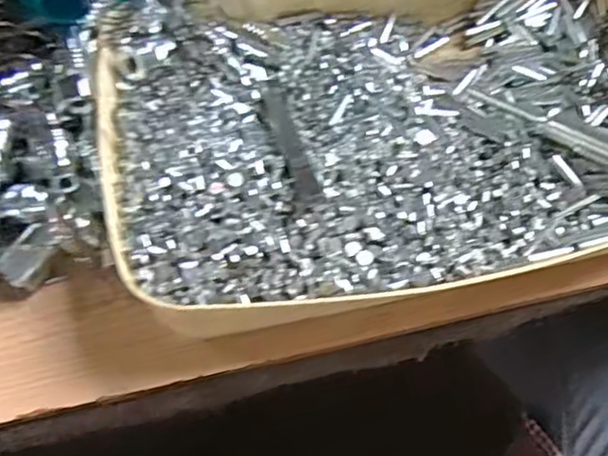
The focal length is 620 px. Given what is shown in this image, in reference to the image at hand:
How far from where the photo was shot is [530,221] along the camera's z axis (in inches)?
12.31

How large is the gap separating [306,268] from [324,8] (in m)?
0.204

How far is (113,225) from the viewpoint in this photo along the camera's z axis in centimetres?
32.0

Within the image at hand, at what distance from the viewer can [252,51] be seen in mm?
410

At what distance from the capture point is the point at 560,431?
0.448 meters

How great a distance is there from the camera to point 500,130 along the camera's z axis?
354mm

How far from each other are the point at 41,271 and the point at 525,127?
0.277 metres

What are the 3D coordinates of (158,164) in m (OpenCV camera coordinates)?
(-0.074, -0.032, 0.348)

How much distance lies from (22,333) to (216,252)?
0.124 m

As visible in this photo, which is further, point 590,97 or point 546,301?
point 590,97

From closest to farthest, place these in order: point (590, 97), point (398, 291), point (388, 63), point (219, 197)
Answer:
1. point (398, 291)
2. point (219, 197)
3. point (590, 97)
4. point (388, 63)

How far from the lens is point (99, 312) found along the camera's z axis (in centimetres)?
35.1

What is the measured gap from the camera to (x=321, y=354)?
0.329 m

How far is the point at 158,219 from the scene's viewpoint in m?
0.320

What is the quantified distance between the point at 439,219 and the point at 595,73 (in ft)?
0.519

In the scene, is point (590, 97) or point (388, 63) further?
point (388, 63)

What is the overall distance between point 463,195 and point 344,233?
0.069 metres

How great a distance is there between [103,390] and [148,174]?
112 mm

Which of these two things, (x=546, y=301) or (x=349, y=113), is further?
(x=349, y=113)

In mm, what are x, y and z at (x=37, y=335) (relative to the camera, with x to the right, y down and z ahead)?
(-137, 58, 349)

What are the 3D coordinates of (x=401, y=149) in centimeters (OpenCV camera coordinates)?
(5.4, -4.3, 34.3)

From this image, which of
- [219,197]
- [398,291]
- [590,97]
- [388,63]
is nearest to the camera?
[398,291]

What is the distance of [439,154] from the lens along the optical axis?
0.342 metres
